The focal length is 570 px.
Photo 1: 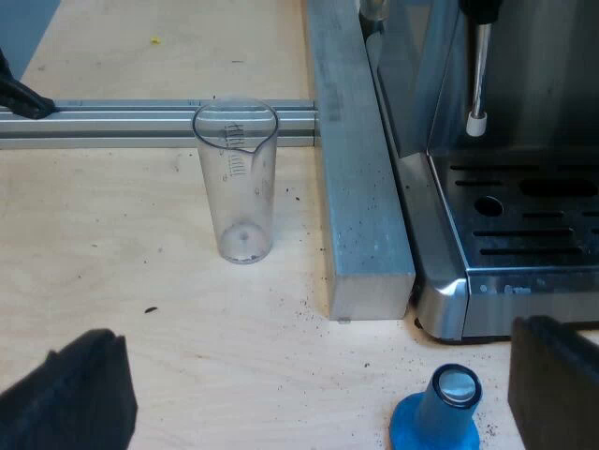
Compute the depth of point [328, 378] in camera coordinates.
35.8 cm

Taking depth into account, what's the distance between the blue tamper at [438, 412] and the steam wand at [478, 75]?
21.6 cm

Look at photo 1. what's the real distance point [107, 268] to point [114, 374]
31.6 cm

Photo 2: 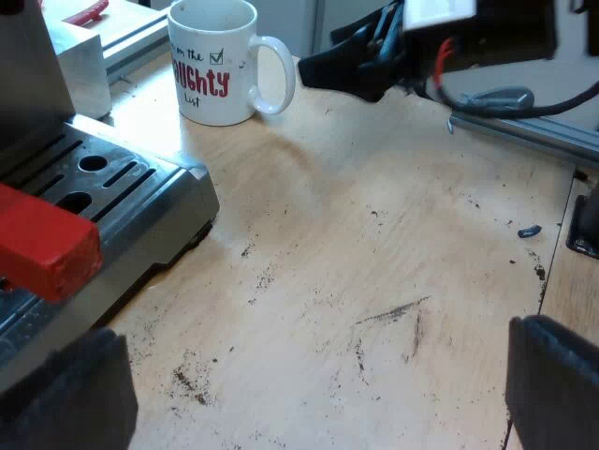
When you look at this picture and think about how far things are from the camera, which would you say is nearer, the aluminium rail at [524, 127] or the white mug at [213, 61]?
the white mug

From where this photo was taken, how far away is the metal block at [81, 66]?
49.1 cm

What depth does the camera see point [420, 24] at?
39.8 cm

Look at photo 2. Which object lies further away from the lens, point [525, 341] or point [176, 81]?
point [176, 81]

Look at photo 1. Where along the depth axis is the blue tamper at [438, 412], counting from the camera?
28.5 cm

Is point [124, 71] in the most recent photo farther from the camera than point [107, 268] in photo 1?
yep

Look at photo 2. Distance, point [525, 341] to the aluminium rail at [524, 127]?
52.4 cm

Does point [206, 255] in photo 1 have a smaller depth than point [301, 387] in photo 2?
nope

